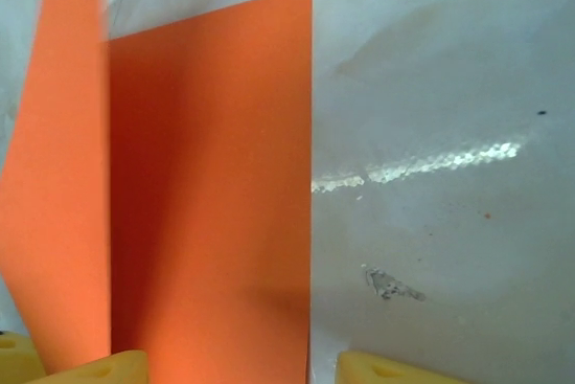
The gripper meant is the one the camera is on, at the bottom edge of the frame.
Question: In gripper-forward terms, how far away is the orange sheet located at <211, 89> from the tips, in m? Just the number.
Answer: 0.042

Question: Sideways move to line up with the orange sheet located at <211, 89>, please. (in m) Just the number. Use signs: + is left.
Answer: 0.008

Question: In the wrist cam, what up/down offset separates the end effector's pointing axis from the orange sheet located at <211, 89>, in m? Just the number. Use signs: + is up.
Answer: 0.055

